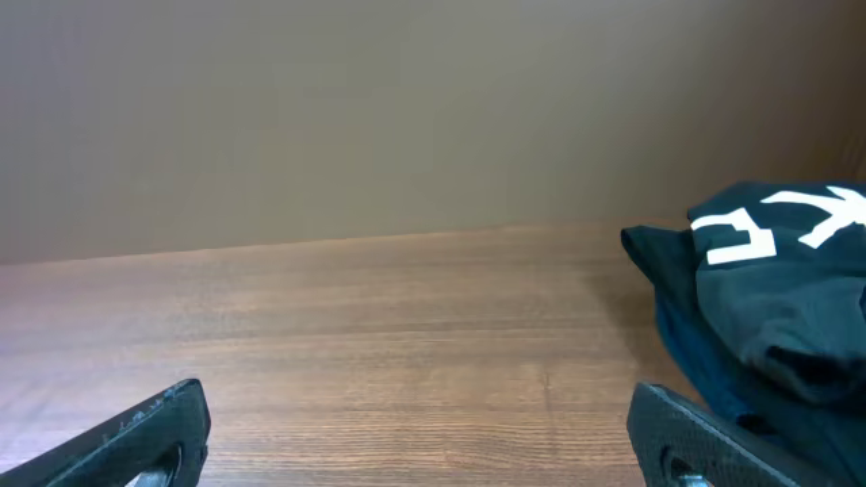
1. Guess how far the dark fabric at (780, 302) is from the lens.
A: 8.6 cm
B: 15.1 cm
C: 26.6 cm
C
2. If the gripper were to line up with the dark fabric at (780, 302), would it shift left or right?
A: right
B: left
A
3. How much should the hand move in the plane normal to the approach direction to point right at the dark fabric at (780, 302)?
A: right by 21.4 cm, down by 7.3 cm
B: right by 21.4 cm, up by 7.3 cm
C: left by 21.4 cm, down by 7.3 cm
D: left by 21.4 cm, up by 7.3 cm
A
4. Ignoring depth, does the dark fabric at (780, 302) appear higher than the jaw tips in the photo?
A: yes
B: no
A
